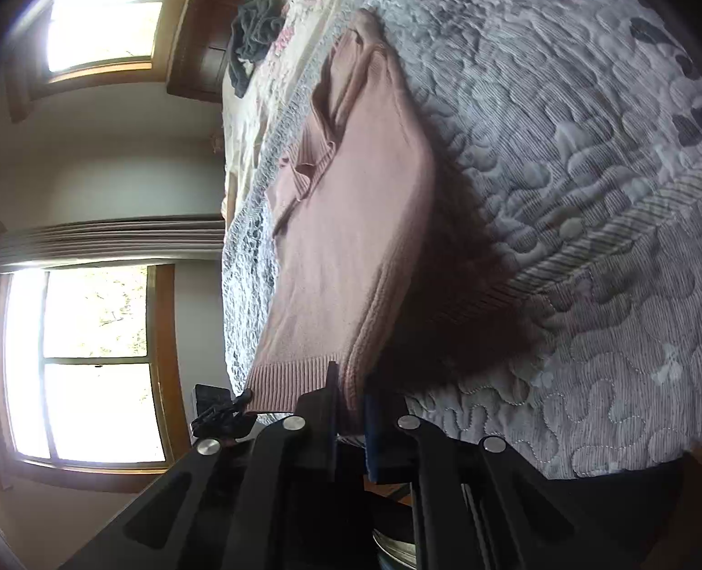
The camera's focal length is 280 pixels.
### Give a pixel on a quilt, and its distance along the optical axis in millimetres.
576,215, 111 millimetres

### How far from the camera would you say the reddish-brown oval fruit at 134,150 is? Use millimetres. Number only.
not in view

